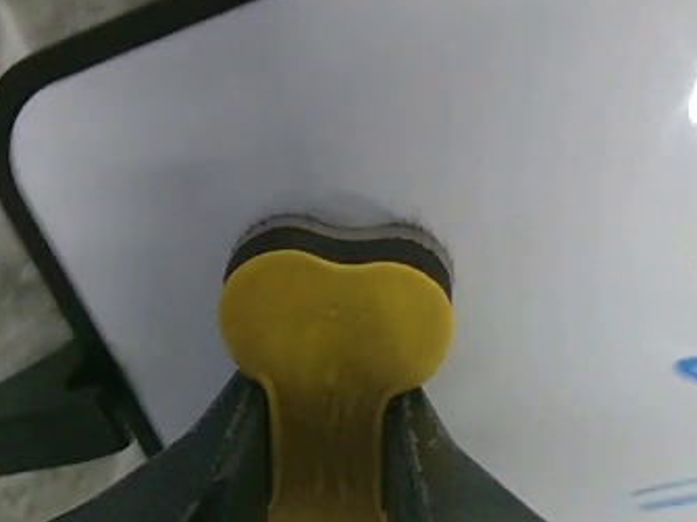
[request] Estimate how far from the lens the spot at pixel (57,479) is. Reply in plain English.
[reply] Looks like 0.181 m.
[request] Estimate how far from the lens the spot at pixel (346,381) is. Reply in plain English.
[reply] Looks like 0.127 m.
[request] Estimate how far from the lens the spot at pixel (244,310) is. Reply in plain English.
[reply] Looks like 0.124 m.
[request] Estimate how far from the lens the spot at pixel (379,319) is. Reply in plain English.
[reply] Looks like 0.124 m.
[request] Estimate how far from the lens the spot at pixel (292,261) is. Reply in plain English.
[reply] Looks like 0.123 m.
